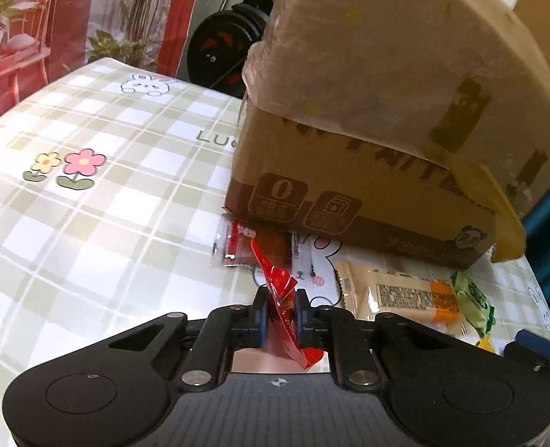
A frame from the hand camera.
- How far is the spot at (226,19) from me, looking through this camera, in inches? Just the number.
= 38.6
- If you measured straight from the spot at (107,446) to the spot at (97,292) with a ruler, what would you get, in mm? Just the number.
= 137
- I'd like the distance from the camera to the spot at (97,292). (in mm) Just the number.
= 148
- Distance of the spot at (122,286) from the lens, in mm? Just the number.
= 158
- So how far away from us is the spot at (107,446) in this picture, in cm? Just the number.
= 3.5
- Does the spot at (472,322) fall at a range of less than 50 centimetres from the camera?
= Yep
